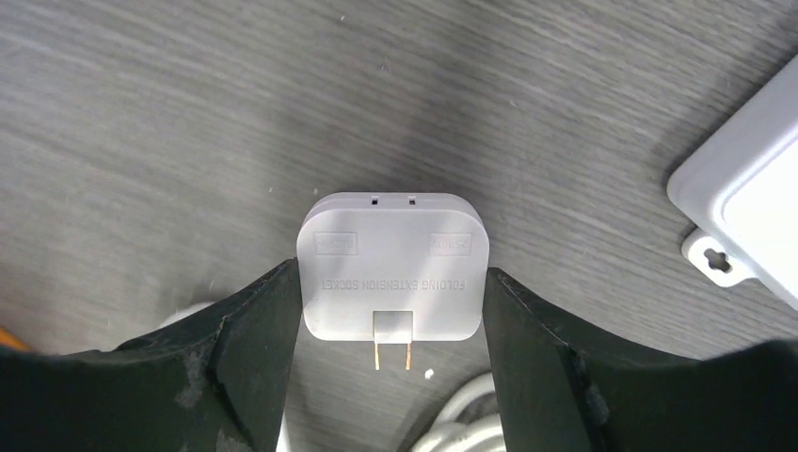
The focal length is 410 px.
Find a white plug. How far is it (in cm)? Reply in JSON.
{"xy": [391, 247], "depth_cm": 13.5}
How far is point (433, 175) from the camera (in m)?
0.151
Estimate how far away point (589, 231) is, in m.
0.157
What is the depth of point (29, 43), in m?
0.138
